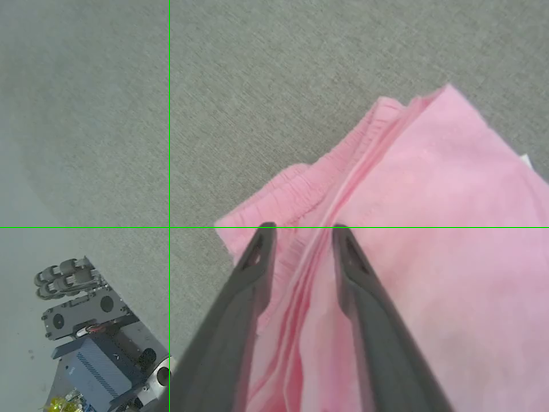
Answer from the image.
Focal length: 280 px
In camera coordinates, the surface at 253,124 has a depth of 0.167 m.
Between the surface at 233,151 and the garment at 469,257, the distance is 0.133 m.
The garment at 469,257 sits 0.117 m from the camera.
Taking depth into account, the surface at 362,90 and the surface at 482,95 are 0.058 m apart.
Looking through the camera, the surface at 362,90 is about 0.149 m away.
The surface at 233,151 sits 0.171 m from the camera.
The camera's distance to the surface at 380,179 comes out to 0.119 m.
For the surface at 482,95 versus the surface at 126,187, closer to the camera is the surface at 482,95.
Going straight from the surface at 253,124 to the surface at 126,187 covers 0.101 m.
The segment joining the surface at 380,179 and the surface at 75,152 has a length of 0.218 m.
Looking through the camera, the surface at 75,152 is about 0.217 m away.
